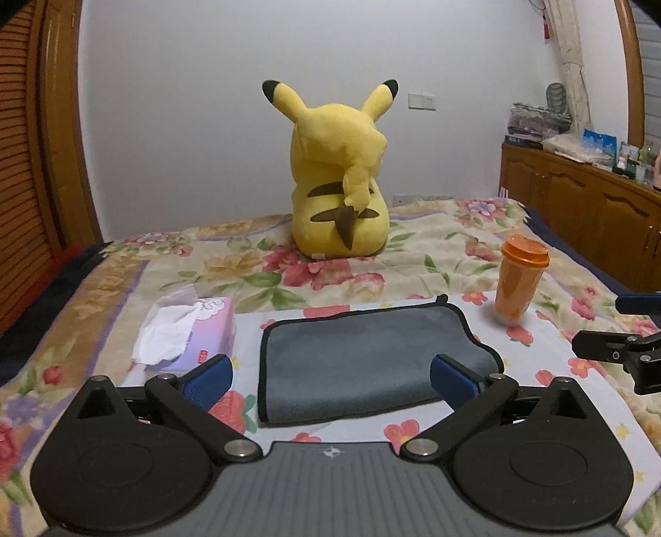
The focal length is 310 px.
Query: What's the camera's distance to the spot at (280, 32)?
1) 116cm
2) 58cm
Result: 1
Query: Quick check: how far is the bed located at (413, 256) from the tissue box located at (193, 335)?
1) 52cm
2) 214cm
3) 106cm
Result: 1
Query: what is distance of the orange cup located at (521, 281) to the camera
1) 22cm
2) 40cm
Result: 2
